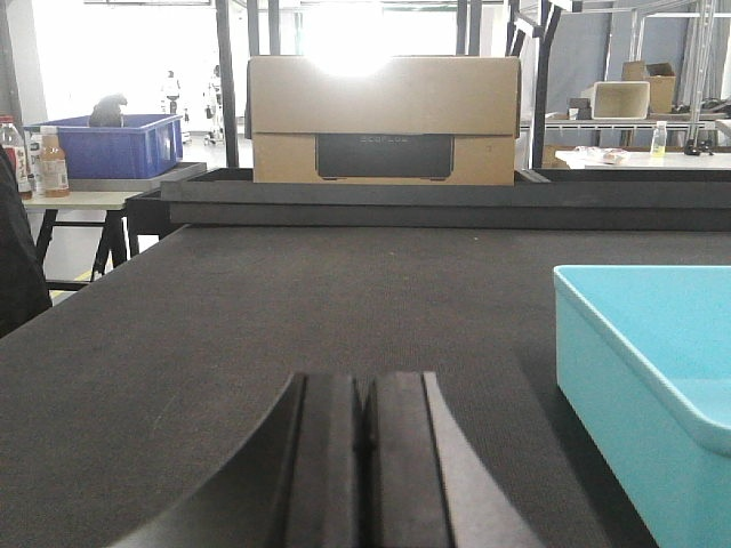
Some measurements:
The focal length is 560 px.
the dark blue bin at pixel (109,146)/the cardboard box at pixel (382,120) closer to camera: The cardboard box
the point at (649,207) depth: 96 centimetres
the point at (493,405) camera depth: 44 centimetres
